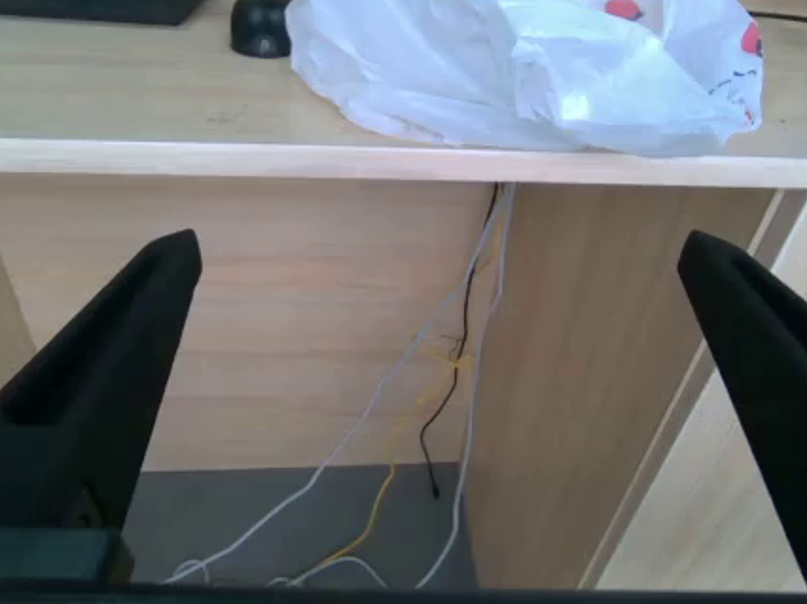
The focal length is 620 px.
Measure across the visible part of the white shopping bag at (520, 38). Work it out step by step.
Real span ≈ 28.9 cm
Endpoints: (292, 38), (758, 38)
Span in the image = 758 − 292 = 466 px
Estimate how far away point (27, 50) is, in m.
0.399
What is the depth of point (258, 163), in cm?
32.4
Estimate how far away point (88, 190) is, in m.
0.795
